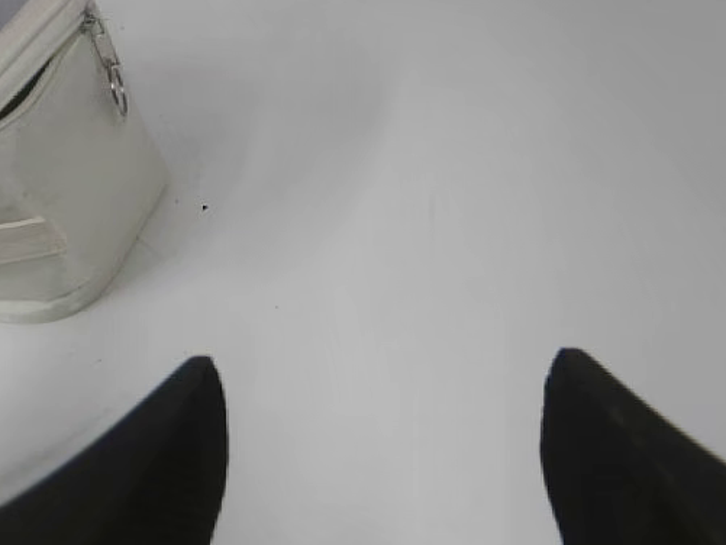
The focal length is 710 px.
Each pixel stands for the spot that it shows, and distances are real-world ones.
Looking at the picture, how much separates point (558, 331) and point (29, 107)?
28.1 cm

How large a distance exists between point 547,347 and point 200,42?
34.4 centimetres

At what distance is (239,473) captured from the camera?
1.152 feet

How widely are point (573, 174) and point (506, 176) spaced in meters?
0.043

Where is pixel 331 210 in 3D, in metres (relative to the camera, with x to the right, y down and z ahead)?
(-0.020, -0.038, 0.442)

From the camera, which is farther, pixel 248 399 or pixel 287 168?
pixel 287 168

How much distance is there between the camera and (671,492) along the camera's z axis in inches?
3.01

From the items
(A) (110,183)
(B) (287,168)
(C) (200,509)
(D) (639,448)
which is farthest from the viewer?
(B) (287,168)

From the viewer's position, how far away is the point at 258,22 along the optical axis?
0.551 m

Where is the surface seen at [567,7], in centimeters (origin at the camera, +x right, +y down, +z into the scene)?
(16.0, -20.7, 55.0)

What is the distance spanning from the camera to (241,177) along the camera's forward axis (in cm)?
46.1

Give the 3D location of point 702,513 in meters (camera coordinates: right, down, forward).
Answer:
(0.035, 0.025, 0.072)

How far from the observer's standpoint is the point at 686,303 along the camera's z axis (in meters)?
0.395

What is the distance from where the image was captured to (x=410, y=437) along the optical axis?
14.06 inches

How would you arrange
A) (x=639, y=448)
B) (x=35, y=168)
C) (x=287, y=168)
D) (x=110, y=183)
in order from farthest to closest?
(x=287, y=168) > (x=110, y=183) > (x=35, y=168) > (x=639, y=448)

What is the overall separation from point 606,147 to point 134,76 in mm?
335

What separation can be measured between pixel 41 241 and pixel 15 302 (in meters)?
0.063

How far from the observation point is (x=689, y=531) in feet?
0.228

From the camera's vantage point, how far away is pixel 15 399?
0.378 meters

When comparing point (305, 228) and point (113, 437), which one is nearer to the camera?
point (113, 437)

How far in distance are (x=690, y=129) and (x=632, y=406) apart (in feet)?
1.421

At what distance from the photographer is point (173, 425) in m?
0.095

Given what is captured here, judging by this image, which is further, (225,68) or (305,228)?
(225,68)
